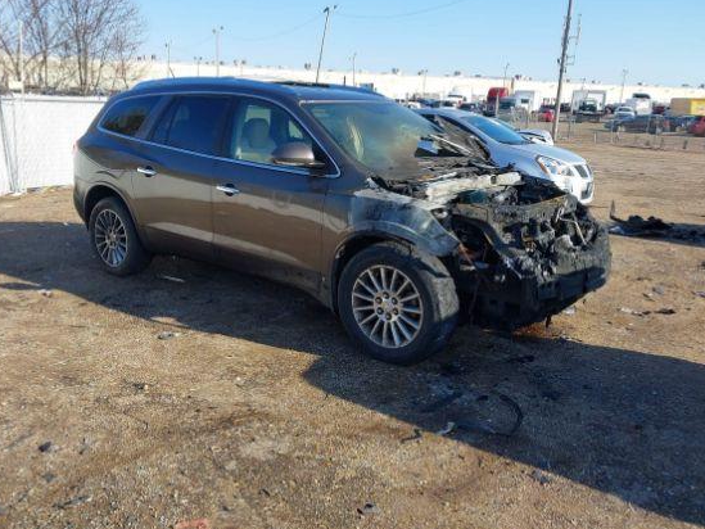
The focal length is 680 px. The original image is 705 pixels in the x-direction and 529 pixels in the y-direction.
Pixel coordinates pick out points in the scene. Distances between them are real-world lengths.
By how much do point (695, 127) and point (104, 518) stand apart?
49238 mm

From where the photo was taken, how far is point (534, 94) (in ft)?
244

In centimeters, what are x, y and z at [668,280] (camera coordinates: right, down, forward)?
(354, 18, 769)

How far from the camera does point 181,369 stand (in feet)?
15.8

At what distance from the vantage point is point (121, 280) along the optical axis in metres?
6.97

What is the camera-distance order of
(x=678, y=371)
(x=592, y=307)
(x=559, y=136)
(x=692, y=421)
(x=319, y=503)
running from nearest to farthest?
(x=319, y=503) → (x=692, y=421) → (x=678, y=371) → (x=592, y=307) → (x=559, y=136)

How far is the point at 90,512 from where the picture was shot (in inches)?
125

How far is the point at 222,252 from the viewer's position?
230 inches

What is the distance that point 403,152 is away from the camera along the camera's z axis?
5.57 metres

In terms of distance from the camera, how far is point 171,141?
6183 millimetres

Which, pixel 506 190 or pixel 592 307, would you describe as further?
pixel 592 307

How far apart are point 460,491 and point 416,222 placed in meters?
1.89

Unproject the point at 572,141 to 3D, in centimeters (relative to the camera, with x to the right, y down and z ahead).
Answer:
(1148, -642, 3574)

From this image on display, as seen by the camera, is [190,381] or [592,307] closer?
[190,381]

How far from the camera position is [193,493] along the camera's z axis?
133 inches

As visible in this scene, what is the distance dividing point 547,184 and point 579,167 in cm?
567

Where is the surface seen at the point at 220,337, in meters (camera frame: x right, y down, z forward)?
(-1.07, 0.59, 5.47)

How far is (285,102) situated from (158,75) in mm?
70745

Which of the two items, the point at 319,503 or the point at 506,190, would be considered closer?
the point at 319,503

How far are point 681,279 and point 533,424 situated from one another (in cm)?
451

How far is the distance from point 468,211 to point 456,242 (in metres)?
0.32

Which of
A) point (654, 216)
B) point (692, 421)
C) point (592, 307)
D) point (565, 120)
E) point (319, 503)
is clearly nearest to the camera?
point (319, 503)

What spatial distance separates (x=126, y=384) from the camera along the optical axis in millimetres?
4561
